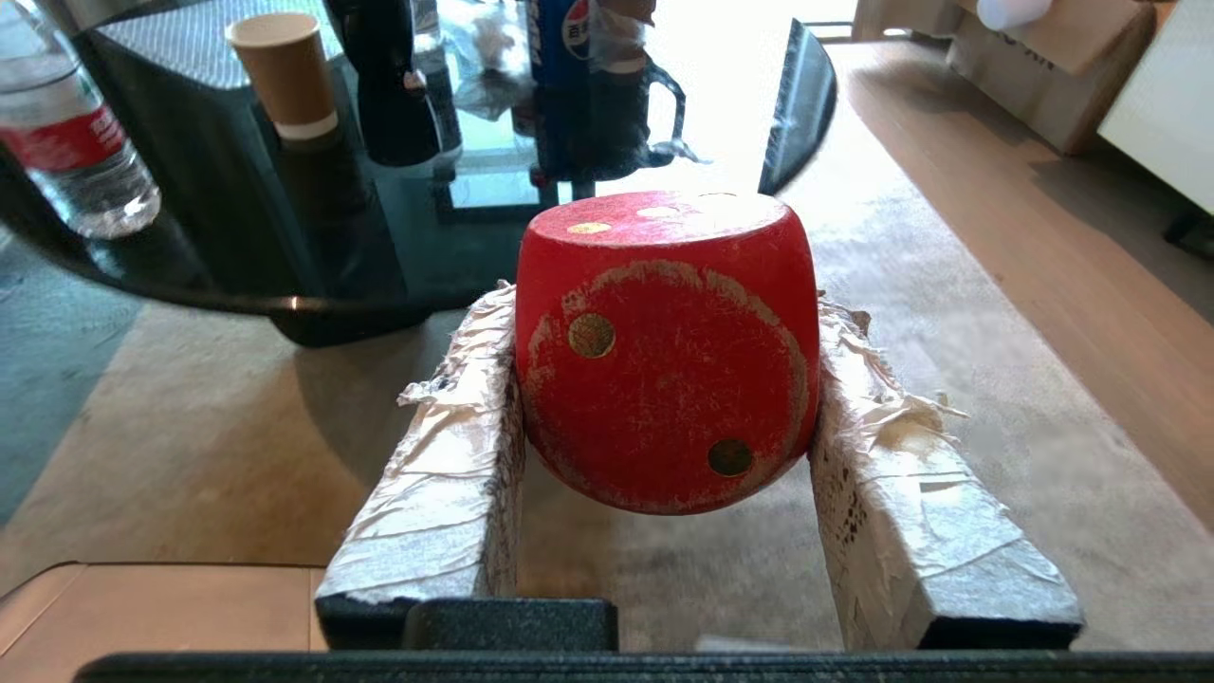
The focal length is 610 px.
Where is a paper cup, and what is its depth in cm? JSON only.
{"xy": [271, 39], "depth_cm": 51.9}
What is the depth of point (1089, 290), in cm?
109.7
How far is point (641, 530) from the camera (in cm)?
77.1
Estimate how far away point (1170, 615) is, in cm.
70.8
